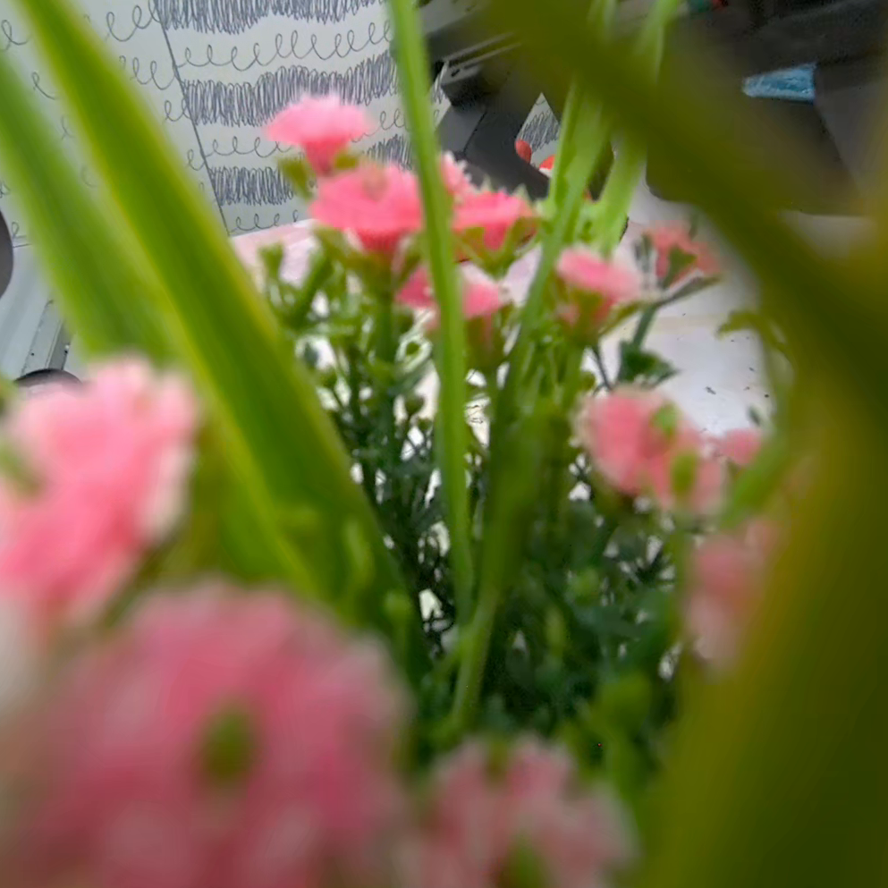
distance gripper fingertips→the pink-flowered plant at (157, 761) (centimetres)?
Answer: 5.1
